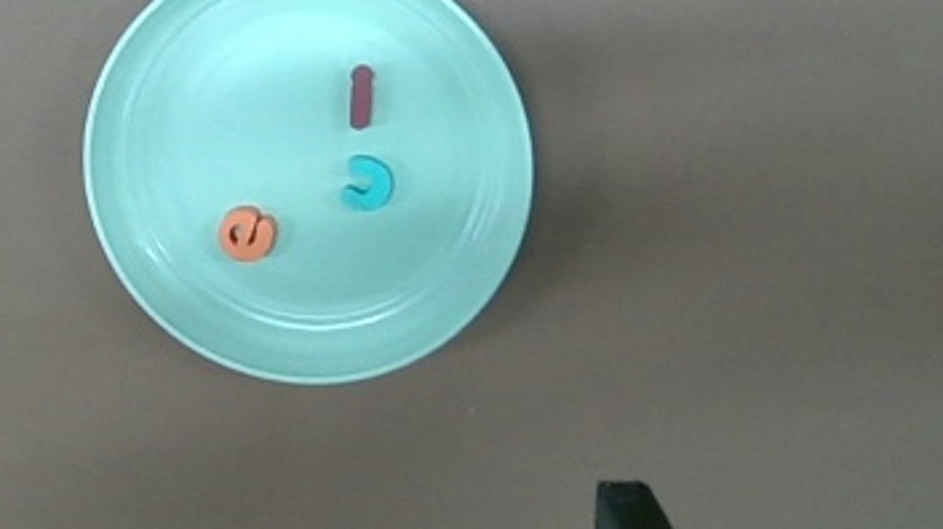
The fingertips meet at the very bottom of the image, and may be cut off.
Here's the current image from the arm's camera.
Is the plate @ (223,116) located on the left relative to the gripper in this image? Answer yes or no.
Yes

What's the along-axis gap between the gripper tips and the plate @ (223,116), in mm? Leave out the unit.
309

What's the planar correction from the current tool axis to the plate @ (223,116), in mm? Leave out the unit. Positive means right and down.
-51, -34

